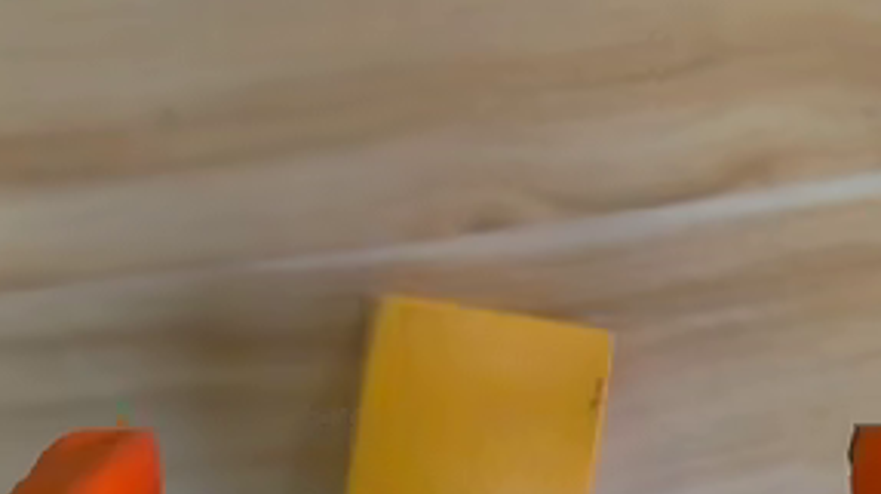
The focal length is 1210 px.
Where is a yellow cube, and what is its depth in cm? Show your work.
Pixel: (483, 400)
Endpoints: (357, 417), (597, 453)
Size in pixels = √((597 - 357)² + (453 - 417)²) = 243 px
Real size ≈ 3.9 cm
Distance from the camera = focal length × real size / size in pixels = 1210 × 3.9 / 243 = 19.4 cm
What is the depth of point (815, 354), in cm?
23.7
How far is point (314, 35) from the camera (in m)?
0.219
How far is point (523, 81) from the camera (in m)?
0.224
